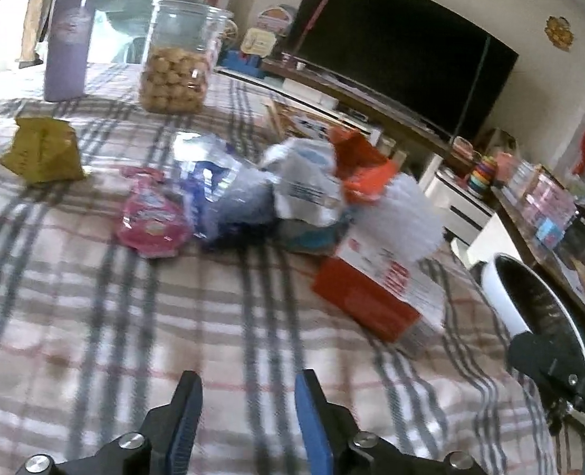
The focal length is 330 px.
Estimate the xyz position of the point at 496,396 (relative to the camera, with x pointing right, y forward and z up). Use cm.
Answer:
(15.8, 18.9, -10.8)

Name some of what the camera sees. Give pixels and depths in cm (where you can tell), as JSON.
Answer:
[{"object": "white bin", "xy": [502, 289], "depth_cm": 28.8}, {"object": "blue-and-white wrapper", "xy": [228, 194], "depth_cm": 17.5}, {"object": "purple bottle", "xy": [69, 36]}, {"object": "pink packet", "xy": [154, 221], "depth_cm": 18.2}, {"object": "red-and-white torn carton", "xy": [381, 284], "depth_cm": 19.3}, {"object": "yellow wrapper", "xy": [46, 149], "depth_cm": 16.7}]

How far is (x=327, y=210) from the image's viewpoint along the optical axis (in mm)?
203

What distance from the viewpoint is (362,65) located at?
5.363 ft

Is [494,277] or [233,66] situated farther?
[233,66]

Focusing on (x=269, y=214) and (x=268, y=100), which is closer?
(x=269, y=214)

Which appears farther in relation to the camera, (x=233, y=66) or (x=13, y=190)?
(x=233, y=66)

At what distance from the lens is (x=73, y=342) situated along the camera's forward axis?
0.394ft

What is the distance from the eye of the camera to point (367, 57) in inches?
63.05

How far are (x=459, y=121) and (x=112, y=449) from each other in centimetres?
188.7

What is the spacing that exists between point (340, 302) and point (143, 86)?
35.3 centimetres

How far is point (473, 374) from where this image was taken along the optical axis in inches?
8.08

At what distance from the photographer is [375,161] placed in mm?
240

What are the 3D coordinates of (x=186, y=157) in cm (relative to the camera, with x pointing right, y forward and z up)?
(-6.6, 20.2, 5.4)

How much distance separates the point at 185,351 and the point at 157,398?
0.028m

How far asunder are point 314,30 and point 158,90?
5.372 ft

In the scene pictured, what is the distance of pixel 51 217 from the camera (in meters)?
0.163

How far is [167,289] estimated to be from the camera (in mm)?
163
